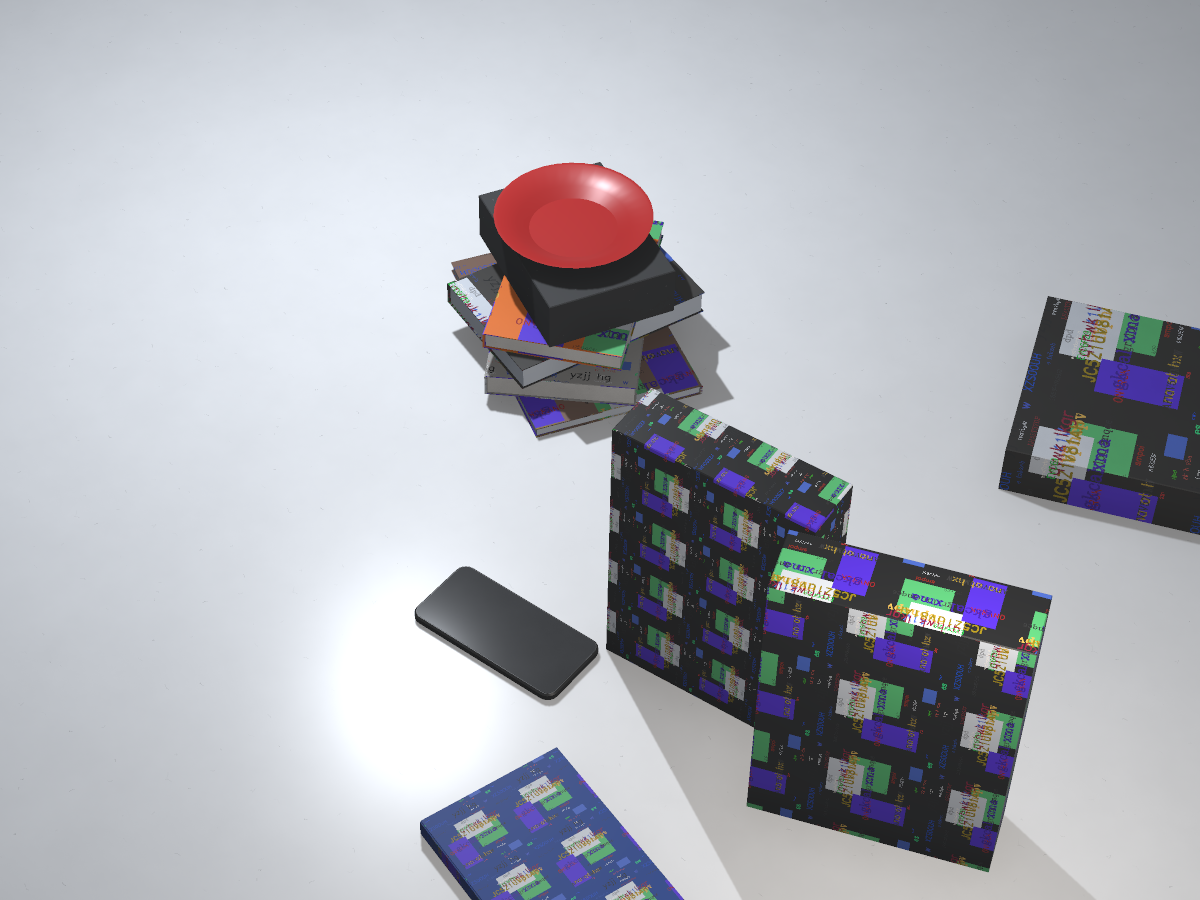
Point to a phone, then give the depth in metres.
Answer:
[506,632], 2.123 metres

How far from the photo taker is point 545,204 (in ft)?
7.59

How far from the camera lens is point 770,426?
2.31 m

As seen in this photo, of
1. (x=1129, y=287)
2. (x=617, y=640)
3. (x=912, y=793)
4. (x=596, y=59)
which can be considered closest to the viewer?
(x=912, y=793)

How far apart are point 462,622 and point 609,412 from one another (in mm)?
279

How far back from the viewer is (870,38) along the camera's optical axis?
8.868 feet

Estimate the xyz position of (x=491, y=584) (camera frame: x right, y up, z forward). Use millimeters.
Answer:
(-92, -114, 2159)

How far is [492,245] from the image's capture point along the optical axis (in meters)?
2.33

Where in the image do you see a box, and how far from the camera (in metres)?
[704, 545], 1.954 metres

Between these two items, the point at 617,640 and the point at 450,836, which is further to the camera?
the point at 617,640

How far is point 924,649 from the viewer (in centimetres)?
181.5

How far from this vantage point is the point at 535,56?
2.67m

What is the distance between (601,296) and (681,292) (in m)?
0.12

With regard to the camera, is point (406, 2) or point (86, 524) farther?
point (406, 2)

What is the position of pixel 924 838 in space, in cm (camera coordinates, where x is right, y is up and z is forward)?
(25.1, -30.0, 197.0)

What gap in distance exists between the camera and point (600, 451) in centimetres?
228.0

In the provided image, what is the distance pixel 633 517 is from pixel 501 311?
374mm

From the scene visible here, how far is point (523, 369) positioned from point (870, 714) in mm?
539

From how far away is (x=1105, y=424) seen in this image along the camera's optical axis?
2241 mm
